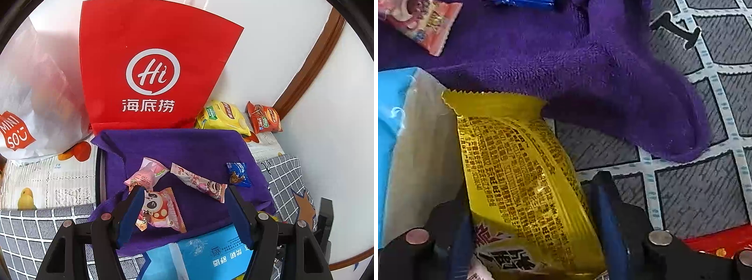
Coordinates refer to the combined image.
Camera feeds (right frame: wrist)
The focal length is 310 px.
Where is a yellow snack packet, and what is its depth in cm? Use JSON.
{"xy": [523, 185], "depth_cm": 9.6}
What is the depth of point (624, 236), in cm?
7.7
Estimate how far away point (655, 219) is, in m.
0.11
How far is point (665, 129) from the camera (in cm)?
12.4
